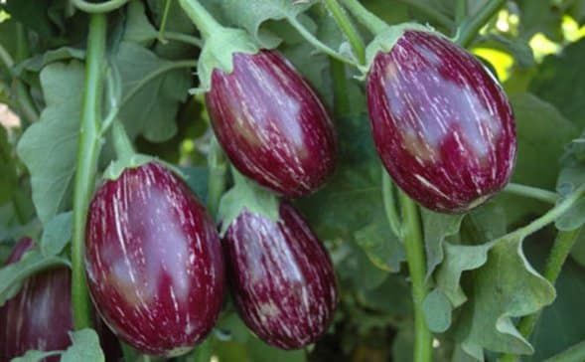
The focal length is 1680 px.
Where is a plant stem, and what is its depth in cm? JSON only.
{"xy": [86, 163], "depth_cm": 90.9}
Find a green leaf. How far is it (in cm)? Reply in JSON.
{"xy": [54, 138], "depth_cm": 96.5}
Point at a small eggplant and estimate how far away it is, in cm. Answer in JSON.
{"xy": [280, 277], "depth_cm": 91.7}
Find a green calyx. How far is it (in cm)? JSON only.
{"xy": [389, 42], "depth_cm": 85.1}
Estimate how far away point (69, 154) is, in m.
0.972
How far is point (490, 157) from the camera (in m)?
0.824
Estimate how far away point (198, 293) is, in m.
0.873
